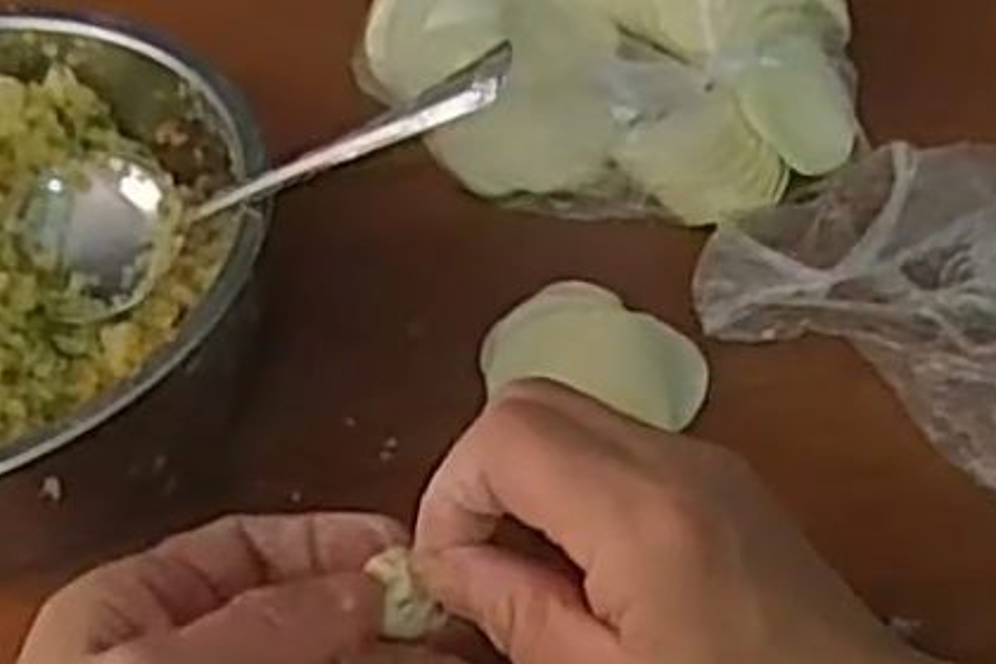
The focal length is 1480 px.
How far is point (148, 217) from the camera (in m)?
0.375
